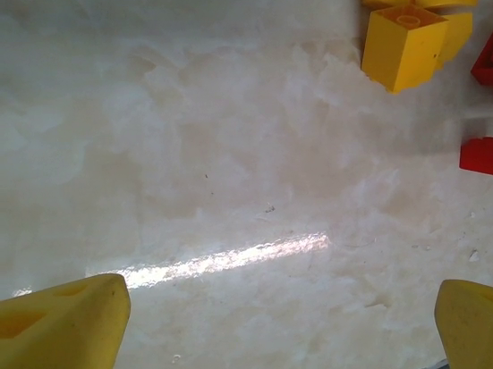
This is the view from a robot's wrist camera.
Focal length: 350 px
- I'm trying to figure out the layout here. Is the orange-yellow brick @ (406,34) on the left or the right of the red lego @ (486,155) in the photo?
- Left
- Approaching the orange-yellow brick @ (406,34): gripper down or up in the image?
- Up
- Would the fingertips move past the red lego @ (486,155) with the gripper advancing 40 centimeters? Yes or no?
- Yes
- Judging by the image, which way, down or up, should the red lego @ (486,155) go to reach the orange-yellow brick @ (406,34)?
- Up
